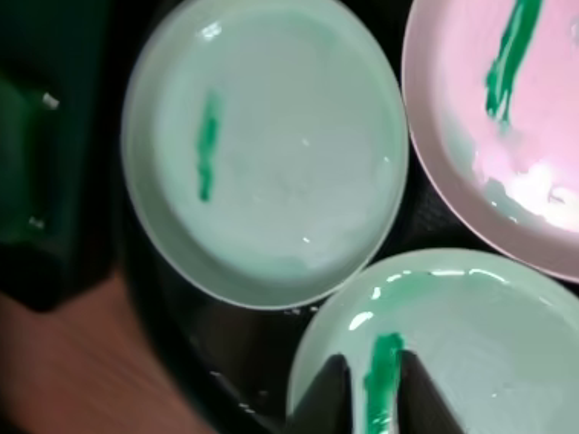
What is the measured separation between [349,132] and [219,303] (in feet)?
0.47

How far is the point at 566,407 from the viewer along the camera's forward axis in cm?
22.9

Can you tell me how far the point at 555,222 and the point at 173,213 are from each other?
23.5 cm

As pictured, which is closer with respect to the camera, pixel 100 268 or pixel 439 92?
pixel 439 92

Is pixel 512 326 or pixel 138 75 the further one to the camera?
pixel 138 75

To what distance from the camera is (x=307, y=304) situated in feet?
1.00

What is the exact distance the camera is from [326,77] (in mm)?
279

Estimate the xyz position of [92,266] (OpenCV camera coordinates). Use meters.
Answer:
(-0.134, 0.034, 0.366)

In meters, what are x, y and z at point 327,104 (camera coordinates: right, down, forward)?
(0.022, -0.064, 0.281)

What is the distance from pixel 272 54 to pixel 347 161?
7.8cm

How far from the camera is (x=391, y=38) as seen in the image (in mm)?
258

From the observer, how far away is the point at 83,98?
0.37 metres

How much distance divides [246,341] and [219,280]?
1.78 inches

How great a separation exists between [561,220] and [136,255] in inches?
10.55

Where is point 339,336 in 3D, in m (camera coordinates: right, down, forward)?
(0.030, 0.069, 0.286)

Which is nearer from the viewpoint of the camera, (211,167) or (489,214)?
(489,214)

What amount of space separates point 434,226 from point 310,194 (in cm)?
7.5

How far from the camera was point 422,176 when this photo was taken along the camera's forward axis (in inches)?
10.29

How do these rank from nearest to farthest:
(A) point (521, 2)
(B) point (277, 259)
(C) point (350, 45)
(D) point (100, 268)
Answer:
(A) point (521, 2) < (C) point (350, 45) < (B) point (277, 259) < (D) point (100, 268)

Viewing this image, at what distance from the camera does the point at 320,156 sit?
287 millimetres

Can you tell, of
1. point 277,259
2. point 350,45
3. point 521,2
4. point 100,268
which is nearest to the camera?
point 521,2

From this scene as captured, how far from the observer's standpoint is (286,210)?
0.992 feet

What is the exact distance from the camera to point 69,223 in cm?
34.9
